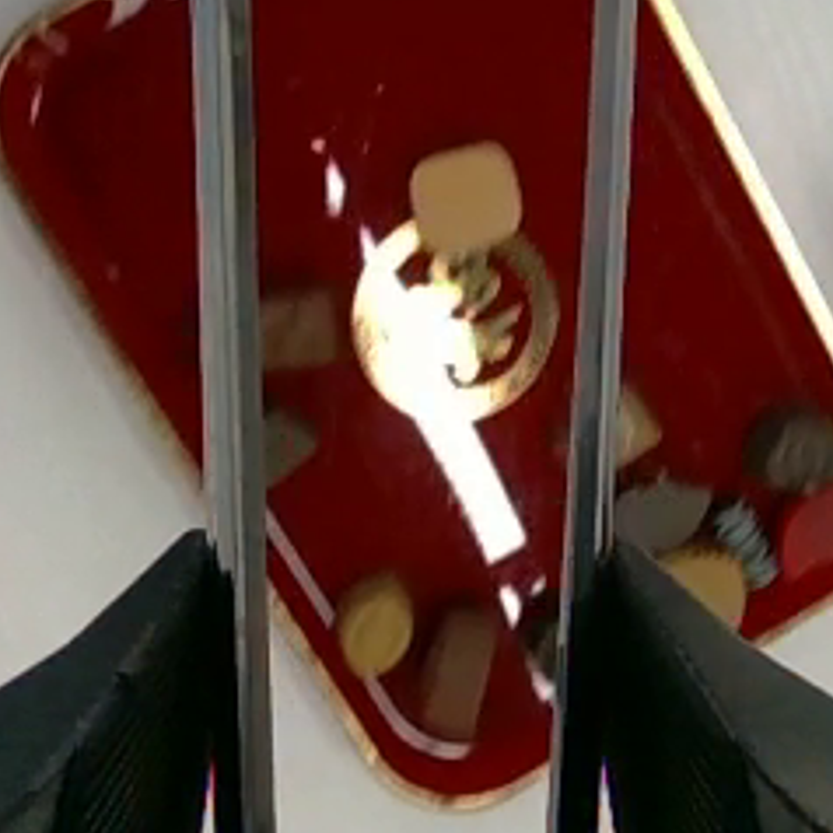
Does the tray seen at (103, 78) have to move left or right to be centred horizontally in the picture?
right

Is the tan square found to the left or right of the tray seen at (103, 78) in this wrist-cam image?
right

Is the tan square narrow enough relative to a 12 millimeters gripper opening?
no

